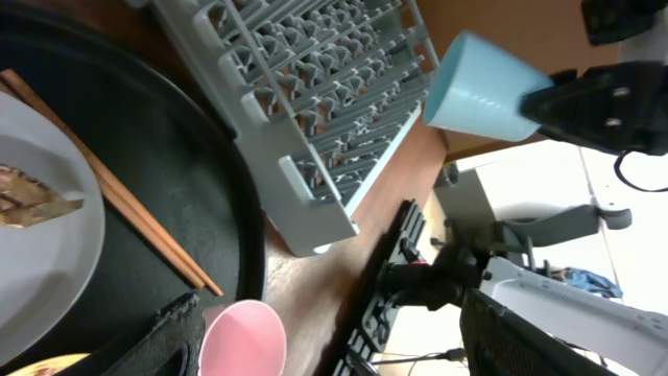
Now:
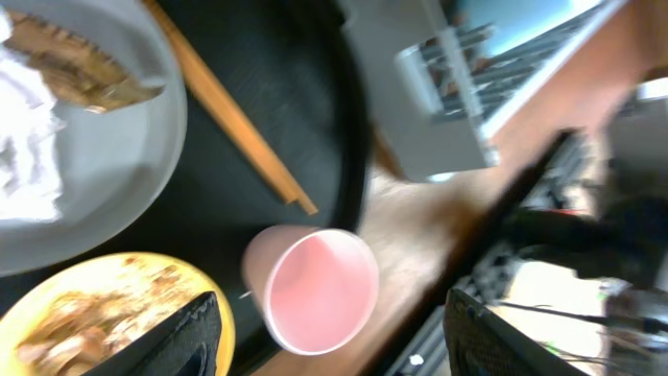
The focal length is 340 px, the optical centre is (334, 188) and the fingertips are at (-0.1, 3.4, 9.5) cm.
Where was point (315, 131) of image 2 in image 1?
[216, 224]
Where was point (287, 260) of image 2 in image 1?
[208, 341]
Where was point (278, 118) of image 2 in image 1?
[182, 216]
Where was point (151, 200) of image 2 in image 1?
[73, 301]
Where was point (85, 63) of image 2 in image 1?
[5, 187]
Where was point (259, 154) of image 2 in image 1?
[169, 248]
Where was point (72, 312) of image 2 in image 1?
out of view
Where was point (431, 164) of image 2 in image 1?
[313, 238]
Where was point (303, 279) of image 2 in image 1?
[220, 357]
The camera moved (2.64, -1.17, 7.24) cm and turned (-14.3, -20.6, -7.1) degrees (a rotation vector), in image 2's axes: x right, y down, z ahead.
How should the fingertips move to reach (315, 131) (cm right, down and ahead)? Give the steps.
Same point in image 1: (216, 224)
Lens distortion: small
Corrected for the turn = (216, 224) rotated by (14.3, 20.6, 7.1) degrees = (344, 132)
Shift in x = 344 − 315 = 29 px
Pixels from centre = 344 − 334 = 10 px
Depth = (focal length × move right − pixels from centre × move ahead) ÷ shift = (340 × 2.64 − 10 × 7.24) ÷ 29 = (897.6 − 72.4) ÷ 29 = 825.2 ÷ 29 = 28.5 cm
Right of the camera = (x − centre x) × depth ÷ focal length = (315 − 334) × 28.5 ÷ 340 = -1.6 cm
Down from the camera = (y − centre y) × depth ÷ focal length = (131 − 188) × 28.5 ÷ 340 = -4.8 cm
Offset = (right, down, depth) − fingertips = (-1.6, -4.8, 28.5) − (-0.1, 3.4, 9.5) = (-1.5, -8.2, 19.0) cm
Between the fingers? no
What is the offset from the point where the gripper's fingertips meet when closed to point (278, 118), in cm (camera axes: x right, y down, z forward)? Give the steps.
Same point in image 1: (182, 216)
Lens distortion: small
Corrected for the turn = (182, 216) rotated by (14.3, 20.6, 7.1) degrees = (315, 121)
Shift in x = 315 − 278 = 37 px
Pixels from centre = 315 − 334 = -19 px
Depth = (focal length × move right − pixels from centre × move ahead) ÷ shift = (340 × 2.64 − (-19) × 7.24) ÷ 37 = (897.6 − (-137.56)) ÷ 37 = 1035.16 ÷ 37 = 28.0 cm
Right of the camera = (x − centre x) × depth ÷ focal length = (278 − 334) × 28.0 ÷ 340 = -4.6 cm
Down from the camera = (y − centre y) × depth ÷ focal length = (118 − 188) × 28.0 ÷ 340 = -5.8 cm
Offset = (right, down, depth) − fingertips = (-4.6, -5.8, 28.0) − (-0.1, 3.4, 9.5) = (-4.5, -9.2, 18.5) cm
Between the fingers? no
